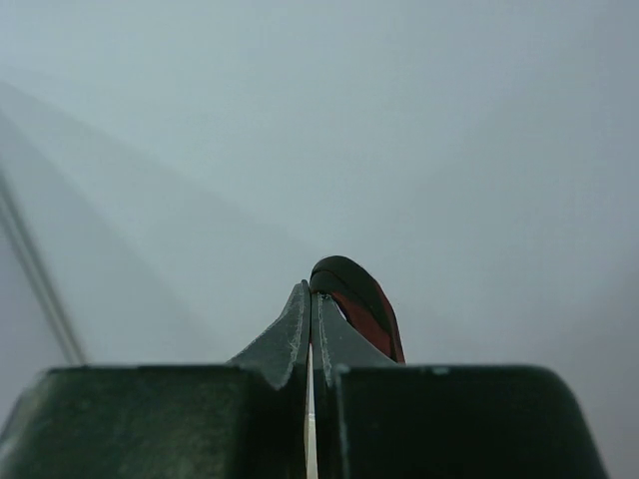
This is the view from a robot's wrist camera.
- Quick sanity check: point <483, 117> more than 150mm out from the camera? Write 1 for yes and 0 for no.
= 1
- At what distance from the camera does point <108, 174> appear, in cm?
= 59.3
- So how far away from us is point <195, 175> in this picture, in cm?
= 51.0
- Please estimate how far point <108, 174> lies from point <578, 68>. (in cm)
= 59.9
